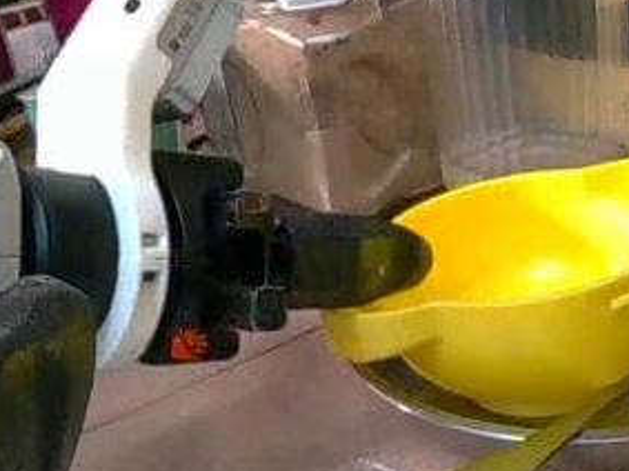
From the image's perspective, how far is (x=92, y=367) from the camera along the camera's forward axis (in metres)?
0.100

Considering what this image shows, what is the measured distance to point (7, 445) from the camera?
0.238 ft

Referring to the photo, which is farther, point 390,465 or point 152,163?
point 390,465

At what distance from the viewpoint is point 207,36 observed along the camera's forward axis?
0.825 ft

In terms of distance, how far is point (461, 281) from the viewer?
1.121 ft

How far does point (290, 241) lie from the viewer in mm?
252

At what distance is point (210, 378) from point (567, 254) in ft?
0.494

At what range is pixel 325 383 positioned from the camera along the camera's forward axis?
1.127 feet

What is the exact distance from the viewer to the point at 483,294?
34.3 cm

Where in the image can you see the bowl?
[545,283]

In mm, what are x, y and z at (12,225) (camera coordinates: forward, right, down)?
(204, -70, -2)

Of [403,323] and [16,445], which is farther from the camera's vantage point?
[403,323]

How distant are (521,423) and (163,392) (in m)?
0.152

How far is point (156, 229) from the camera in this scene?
22.4cm

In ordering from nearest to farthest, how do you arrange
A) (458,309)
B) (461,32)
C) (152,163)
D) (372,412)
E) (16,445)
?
(16,445) → (152,163) → (458,309) → (372,412) → (461,32)

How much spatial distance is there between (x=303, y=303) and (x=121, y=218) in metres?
0.063

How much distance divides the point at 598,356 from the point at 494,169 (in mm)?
188

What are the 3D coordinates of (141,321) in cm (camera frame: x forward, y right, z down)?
(22.2, -4.4, 2.2)
